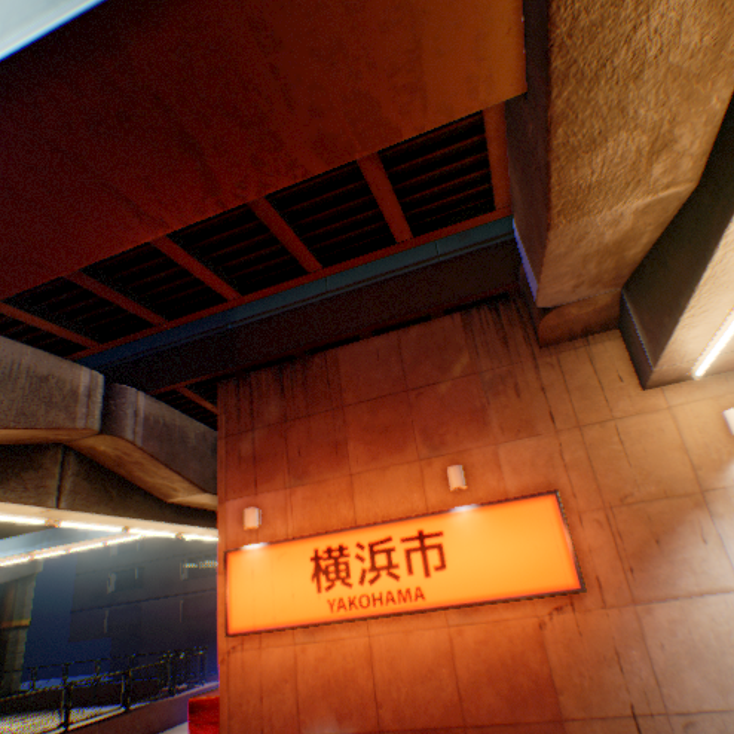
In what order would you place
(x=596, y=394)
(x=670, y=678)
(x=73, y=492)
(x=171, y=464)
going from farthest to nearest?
(x=171, y=464) → (x=73, y=492) → (x=596, y=394) → (x=670, y=678)

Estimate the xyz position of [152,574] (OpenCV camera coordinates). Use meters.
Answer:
(-17.78, 17.29, 38.52)

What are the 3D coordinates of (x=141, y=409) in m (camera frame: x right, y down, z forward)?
(-5.76, 1.13, 12.19)

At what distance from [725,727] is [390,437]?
22.2ft

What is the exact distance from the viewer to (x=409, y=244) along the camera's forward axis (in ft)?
28.6

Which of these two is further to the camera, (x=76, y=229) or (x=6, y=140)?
(x=76, y=229)

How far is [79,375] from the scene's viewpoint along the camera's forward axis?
1069 cm

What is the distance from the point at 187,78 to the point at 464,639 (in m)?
8.63

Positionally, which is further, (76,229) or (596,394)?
(596,394)

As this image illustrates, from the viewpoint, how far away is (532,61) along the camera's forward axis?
4034 mm

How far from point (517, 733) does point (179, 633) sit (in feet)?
120

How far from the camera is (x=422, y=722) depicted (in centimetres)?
759

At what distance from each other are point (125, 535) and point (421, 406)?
19.7 metres

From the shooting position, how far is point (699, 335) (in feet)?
21.8

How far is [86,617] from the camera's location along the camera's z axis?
39.1 meters

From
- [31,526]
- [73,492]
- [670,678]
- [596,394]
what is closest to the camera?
[670,678]

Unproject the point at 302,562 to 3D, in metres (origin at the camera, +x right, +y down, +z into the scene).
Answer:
(-1.27, 3.89, 9.17)

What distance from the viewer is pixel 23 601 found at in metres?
29.2

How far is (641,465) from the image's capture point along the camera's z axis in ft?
26.3

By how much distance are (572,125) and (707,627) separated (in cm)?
738

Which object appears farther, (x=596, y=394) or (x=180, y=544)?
(x=180, y=544)

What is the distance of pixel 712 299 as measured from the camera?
577 cm

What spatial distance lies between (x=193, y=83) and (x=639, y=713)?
31.9 ft
